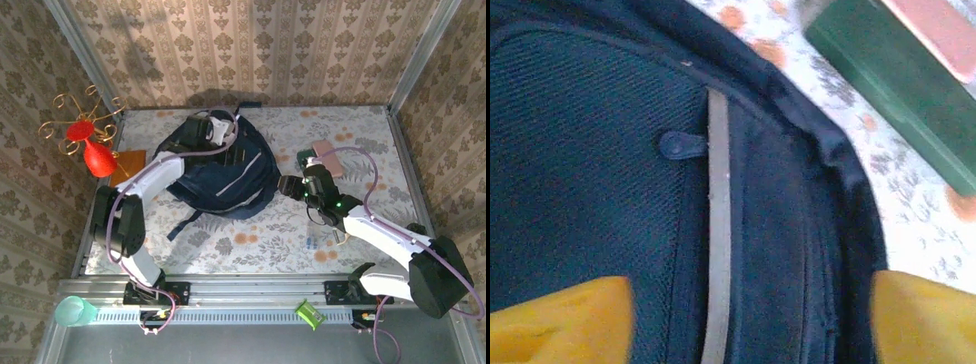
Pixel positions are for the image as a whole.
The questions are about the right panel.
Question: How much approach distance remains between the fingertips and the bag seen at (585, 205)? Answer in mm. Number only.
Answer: 77

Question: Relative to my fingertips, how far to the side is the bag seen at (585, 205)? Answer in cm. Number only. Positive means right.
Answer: -6.6

